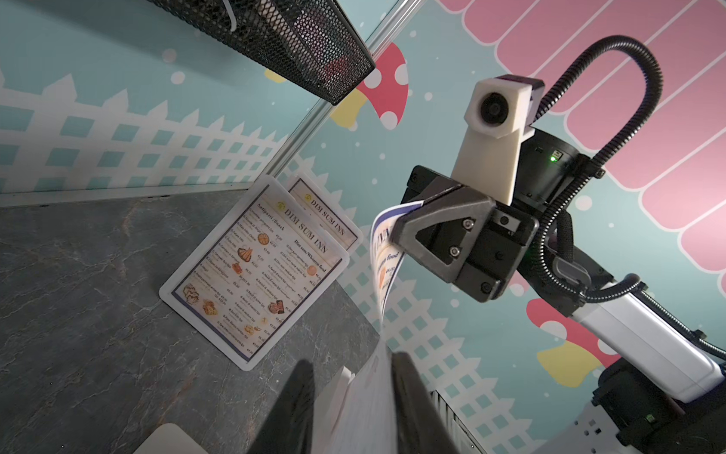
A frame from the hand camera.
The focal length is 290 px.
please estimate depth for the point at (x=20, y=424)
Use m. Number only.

0.237

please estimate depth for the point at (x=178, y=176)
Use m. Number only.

0.565

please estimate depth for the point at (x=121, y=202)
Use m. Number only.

0.435

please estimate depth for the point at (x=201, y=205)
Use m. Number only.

0.565

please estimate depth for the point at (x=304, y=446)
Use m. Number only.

0.075

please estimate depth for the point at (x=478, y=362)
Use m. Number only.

0.773

